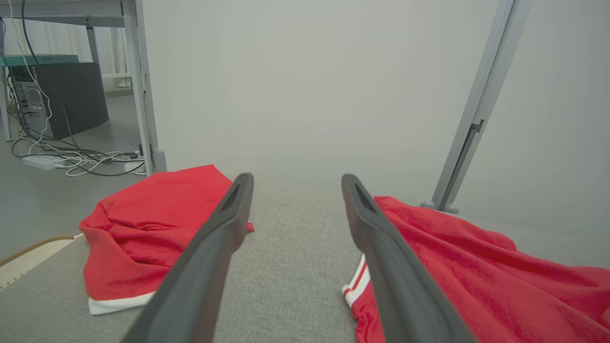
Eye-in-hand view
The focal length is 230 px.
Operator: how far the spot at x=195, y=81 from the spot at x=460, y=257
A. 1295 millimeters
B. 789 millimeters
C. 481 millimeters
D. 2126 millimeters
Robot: B
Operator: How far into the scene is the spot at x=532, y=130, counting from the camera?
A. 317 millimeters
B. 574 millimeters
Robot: B
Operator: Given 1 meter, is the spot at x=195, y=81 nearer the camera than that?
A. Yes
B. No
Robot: A
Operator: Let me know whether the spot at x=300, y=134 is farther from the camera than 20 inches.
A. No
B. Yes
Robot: B
